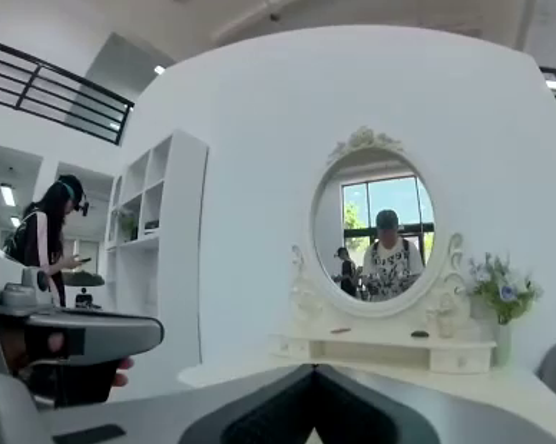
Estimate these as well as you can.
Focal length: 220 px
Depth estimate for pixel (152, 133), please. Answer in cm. Roughly 195.2cm
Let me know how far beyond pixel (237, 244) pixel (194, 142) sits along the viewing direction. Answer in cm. Roughly 24.0cm
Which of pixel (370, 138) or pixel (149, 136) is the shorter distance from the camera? Pixel (370, 138)
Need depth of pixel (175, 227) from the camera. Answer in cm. Roughly 112.8cm
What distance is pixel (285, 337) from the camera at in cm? Roughly 69.7cm
